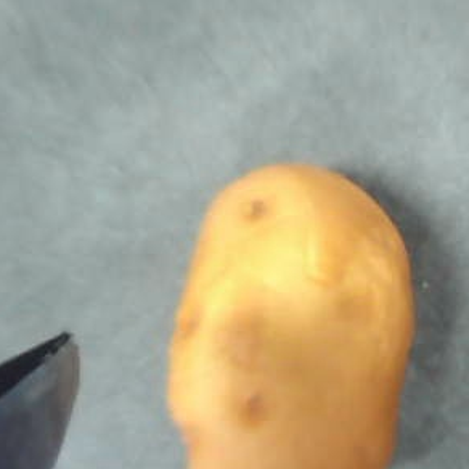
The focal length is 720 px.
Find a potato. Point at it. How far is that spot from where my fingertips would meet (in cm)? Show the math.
Where the fingertips would meet: at (340, 352), depth ≈ 13.4 cm
Potato: at (293, 344), depth ≈ 17.3 cm
Ahead = object depth - fingertip depth = 17.3 - 13.4 = 3.9 cm
Right of the fingertips ≈ -1.1 cm
Down from the fingertips ≈ 0.6 cm
Distance = sqrt(ahead^2 + right^2 + down^2) = sqrt(3.9^2 + (-1.1)^2 + 0.6^2) = 4.1 cm
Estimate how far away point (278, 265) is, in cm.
18.0
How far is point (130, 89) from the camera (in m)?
0.25
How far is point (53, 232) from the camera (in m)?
0.24
